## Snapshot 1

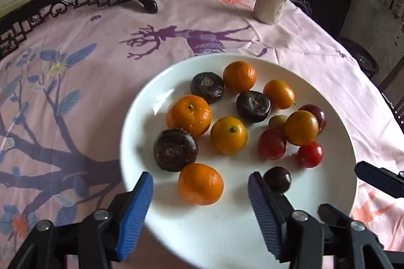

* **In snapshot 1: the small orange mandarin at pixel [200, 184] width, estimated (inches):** 1.5
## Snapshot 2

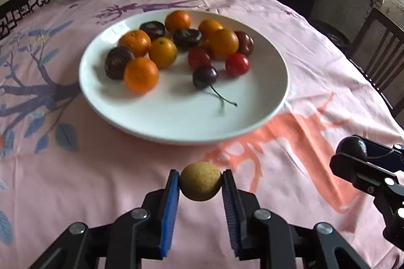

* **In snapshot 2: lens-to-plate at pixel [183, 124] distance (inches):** 8.1
